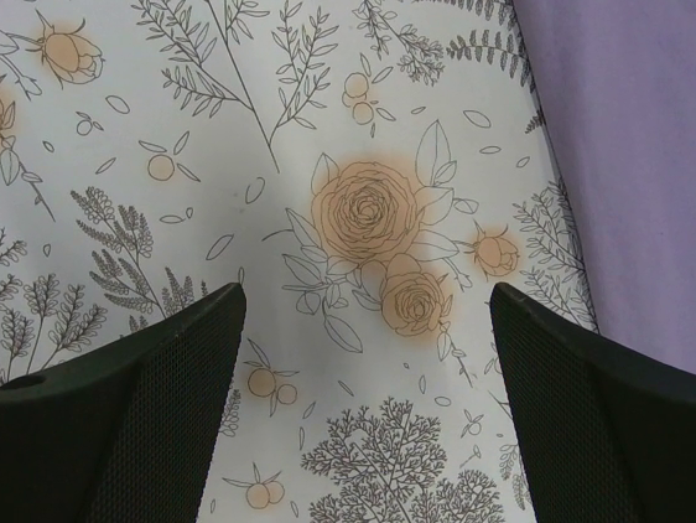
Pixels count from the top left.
my fingertips and the bare floral cloth near (294, 114): how far apart? No need to be exact. Reply in plain English.
Measured at the fingertips, my distance to the bare floral cloth near (294, 114) is 7cm.
Forward distance along the approach axis, fingertips to the purple cloth near (644, 20)? No need to be exact. Reply in plain English.
Along the gripper's pointing direction, the purple cloth near (644, 20) lies ahead of the fingertips by 11cm.
How much lateral travel brings the tool tip in line with the purple cloth near (644, 20)? No need to be exact. Reply in plain English.
The lateral shift required before the jaws line up with the purple cloth near (644, 20) is 11cm to the right.
